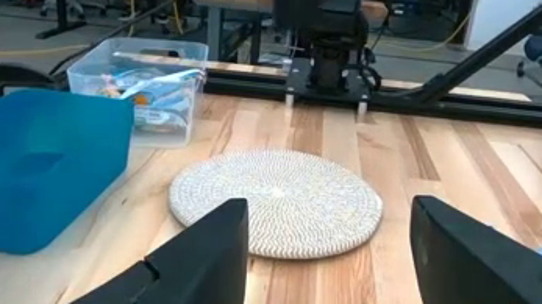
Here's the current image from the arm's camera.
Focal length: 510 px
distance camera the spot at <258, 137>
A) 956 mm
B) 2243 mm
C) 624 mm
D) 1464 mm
C) 624 mm
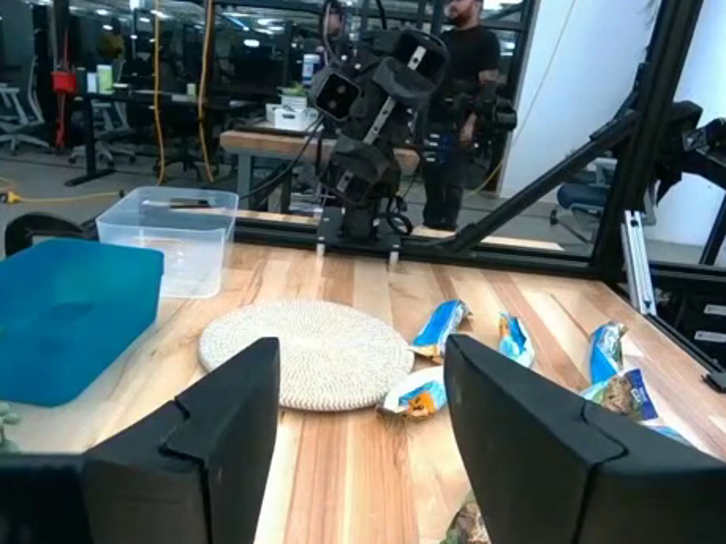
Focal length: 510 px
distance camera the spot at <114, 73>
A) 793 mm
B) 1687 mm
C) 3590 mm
C) 3590 mm
